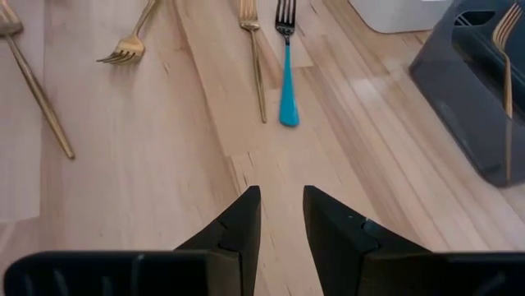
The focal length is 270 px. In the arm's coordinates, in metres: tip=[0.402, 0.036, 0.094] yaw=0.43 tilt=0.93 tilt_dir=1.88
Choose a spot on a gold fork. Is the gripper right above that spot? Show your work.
Gold fork: at (248, 20)
Going straight down, the gripper lands at: (254, 249)
Error right in the picture ≈ -0.011 m
Error up in the picture ≈ 0.273 m
Picture right, in the arm's axes = (cos(yaw), sin(yaw)) = (cos(0.43), sin(0.43)) = (0.909, 0.417)
Picture up, in the arm's axes = (-sin(yaw), cos(yaw)) = (-0.417, 0.909)
Move = error right × picture right + error up × picture up = -0.011 × (0.909, 0.417) + 0.273 × (-0.417, 0.909) = (-0.124, 0.244) m
Goal = tip + move = (0.402, 0.036) + (-0.124, 0.244) = (0.278, 0.280) m
Length of the move = √((-0.124)² + 0.244²) = 0.274 m
Lined up (within 0.02 m)? 0.274 ≥ 0.02, so no
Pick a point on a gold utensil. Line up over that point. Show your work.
Gold utensil: at (128, 53)
Going straight down, the gripper lands at: (254, 249)
Error right in the picture ≈ -0.133 m
Error up in the picture ≈ 0.185 m
Picture right, in the arm's axes = (cos(yaw), sin(yaw)) = (cos(0.43), sin(0.43)) = (0.909, 0.417)
Picture up, in the arm's axes = (-sin(yaw), cos(yaw)) = (-0.417, 0.909)
Move = error right × picture right + error up × picture up = -0.133 × (0.909, 0.417) + 0.185 × (-0.417, 0.909) = (-0.198, 0.113) m
Goal = tip + move = (0.402, 0.036) + (-0.198, 0.113) = (0.204, 0.149) m
Length of the move = √((-0.198)² + 0.113²) = 0.228 m
Lined up before the move (within 0.02 m)? 0.228 ≥ 0.02, so no
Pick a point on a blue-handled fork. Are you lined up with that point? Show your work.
Blue-handled fork: at (285, 16)
Going straight down, the gripper lands at: (254, 249)
Error right in the picture ≈ 0.036 m
Error up in the picture ≈ 0.292 m
Picture right, in the arm's axes = (cos(yaw), sin(yaw)) = (cos(0.43), sin(0.43)) = (0.909, 0.417)
Picture up, in the arm's axes = (-sin(yaw), cos(yaw)) = (-0.417, 0.909)
Move = error right × picture right + error up × picture up = 0.036 × (0.909, 0.417) + 0.292 × (-0.417, 0.909) = (-0.089, 0.280) m
Goal = tip + move = (0.402, 0.036) + (-0.089, 0.280) = (0.313, 0.316) m
Length of the move = √((-0.089)² + 0.280²) = 0.294 m
Lined up (within 0.02 m)? 0.294 ≥ 0.02, so no
